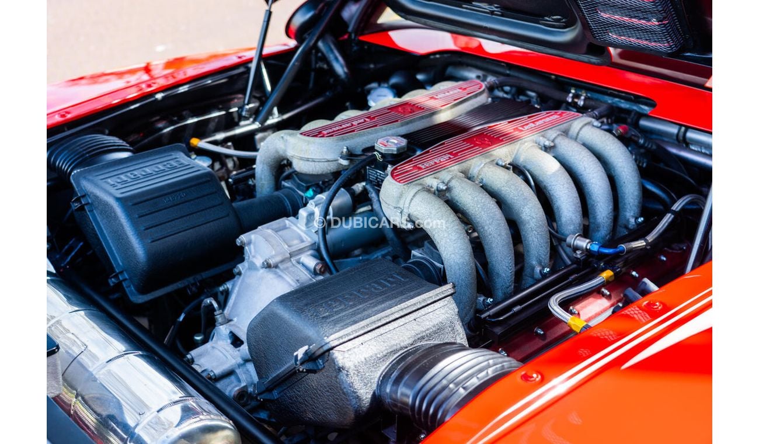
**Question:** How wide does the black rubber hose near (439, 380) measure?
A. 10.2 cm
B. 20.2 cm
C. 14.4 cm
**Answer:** A. 10.2 cm

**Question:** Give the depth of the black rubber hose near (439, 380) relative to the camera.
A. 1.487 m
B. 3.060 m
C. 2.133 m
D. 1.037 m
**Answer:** A. 1.487 m

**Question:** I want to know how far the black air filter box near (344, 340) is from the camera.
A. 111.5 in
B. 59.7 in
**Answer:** B. 59.7 in

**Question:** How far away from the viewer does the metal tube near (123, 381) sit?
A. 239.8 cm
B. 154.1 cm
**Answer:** B. 154.1 cm

